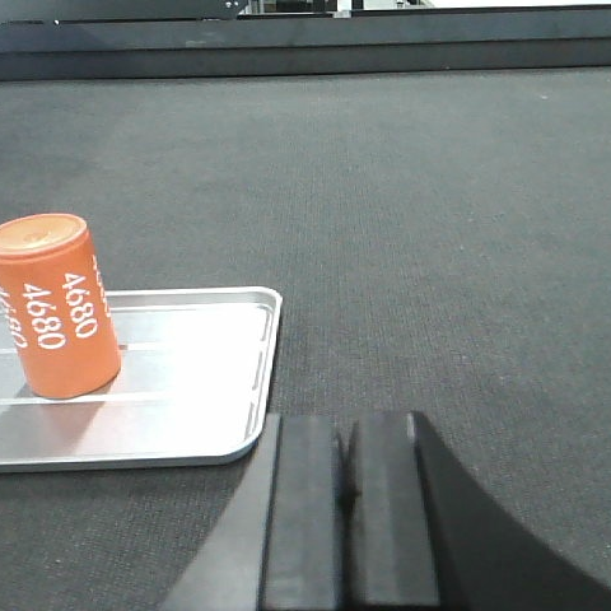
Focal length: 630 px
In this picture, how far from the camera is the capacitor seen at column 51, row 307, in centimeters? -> approximately 28.7 cm
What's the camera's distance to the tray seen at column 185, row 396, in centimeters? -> approximately 31.2 cm
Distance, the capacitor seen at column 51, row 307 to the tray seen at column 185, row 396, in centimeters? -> approximately 7.5 cm
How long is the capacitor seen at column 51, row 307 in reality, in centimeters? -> approximately 9.0 cm
